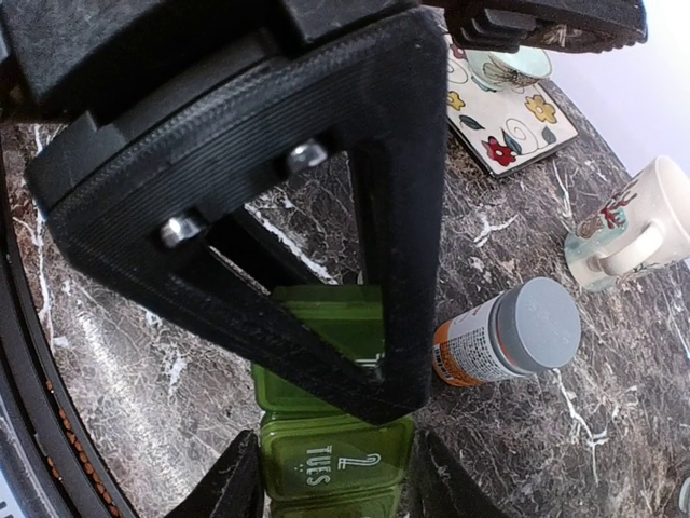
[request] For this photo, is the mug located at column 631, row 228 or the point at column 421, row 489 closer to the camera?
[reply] point at column 421, row 489
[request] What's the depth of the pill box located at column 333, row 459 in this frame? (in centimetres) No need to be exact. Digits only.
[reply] 9
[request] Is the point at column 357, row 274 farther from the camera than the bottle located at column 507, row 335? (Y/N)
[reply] Y
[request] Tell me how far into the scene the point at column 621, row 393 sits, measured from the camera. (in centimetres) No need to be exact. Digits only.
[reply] 29
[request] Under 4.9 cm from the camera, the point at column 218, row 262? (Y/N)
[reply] N
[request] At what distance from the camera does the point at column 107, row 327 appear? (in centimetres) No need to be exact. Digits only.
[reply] 23
